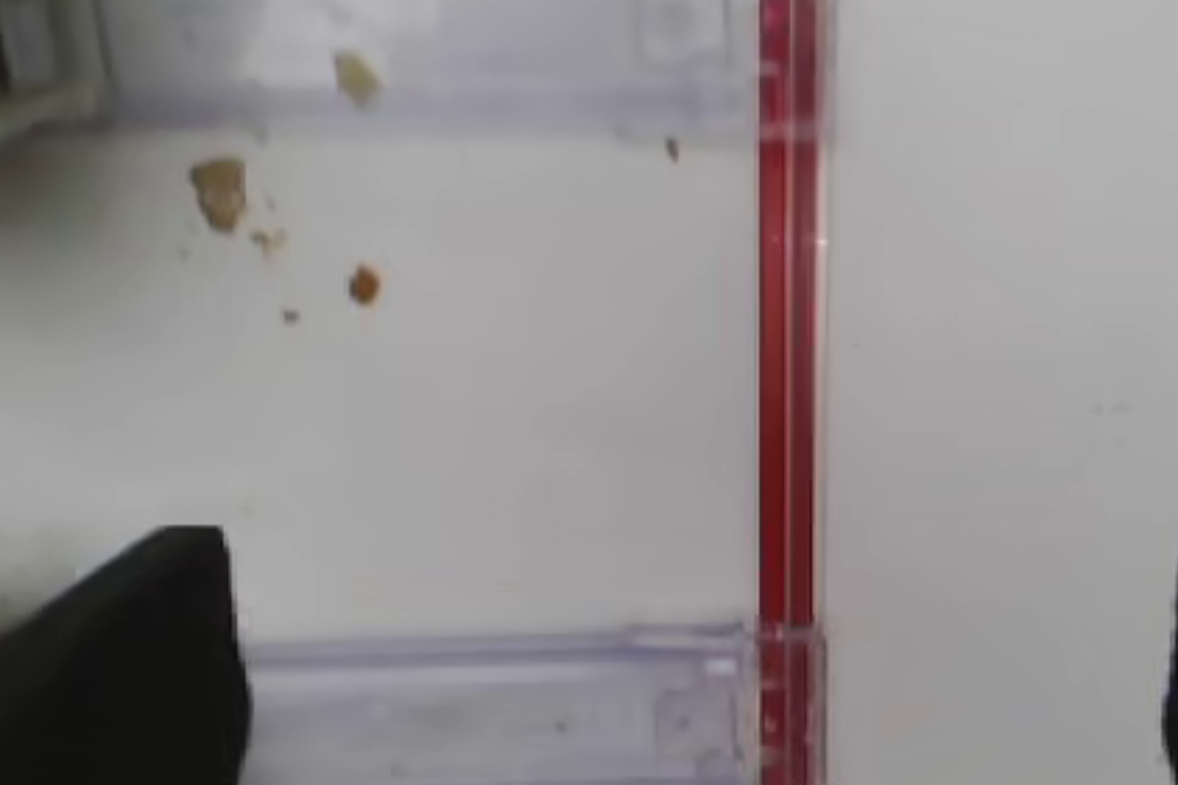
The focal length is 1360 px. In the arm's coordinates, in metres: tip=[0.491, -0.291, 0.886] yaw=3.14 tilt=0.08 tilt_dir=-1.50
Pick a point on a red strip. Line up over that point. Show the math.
Red strip: at (785, 188)
Going straight down, the gripper lands at: (706, 244)
Offset right in the image: about 0.014 m
Offset up in the image: about 0.010 m
Image right, in the arm's axes = (cos(yaw), sin(yaw)) = (cos(3.14), sin(3.14)) = (-1.000, 0.002)
Image up, in the arm's axes = (-sin(yaw), cos(yaw)) = (-0.002, -1.000)
Move = offset right * image right + offset up * image up = 0.014 * (-1.000, 0.002) + 0.010 * (-0.002, -1.000) = (-0.014, -0.010) m
Goal = tip + move = (0.491, -0.291) + (-0.014, -0.010) = (0.477, -0.301) m
Length of the move = sqrt((-0.014)^2 + (-0.010)^2) = 0.017 m
Lined up already (within 0.02 m)? 0.017 < 0.02, so yes
